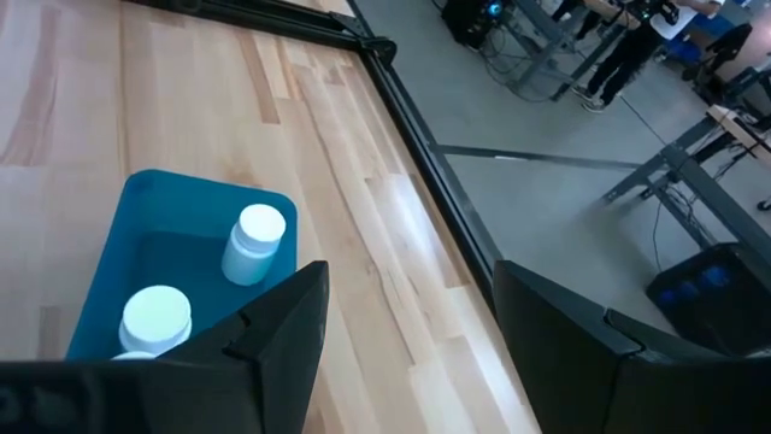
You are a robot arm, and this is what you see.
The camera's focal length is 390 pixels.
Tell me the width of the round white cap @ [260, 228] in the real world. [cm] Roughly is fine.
3
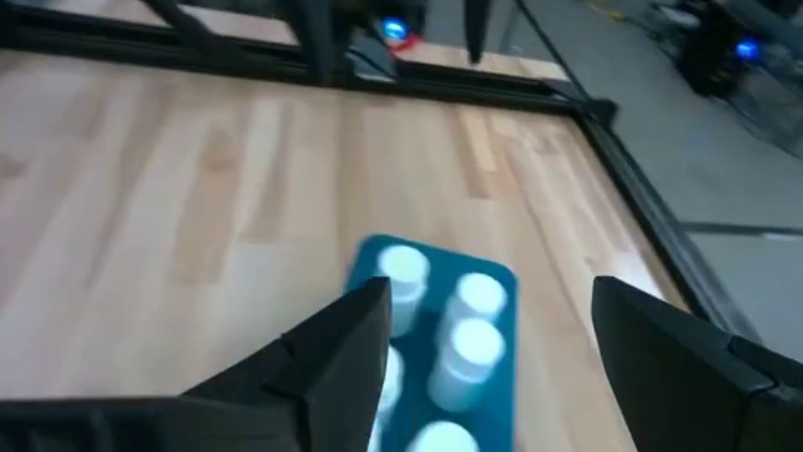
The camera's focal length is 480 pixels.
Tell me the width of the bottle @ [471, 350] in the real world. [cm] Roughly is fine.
4
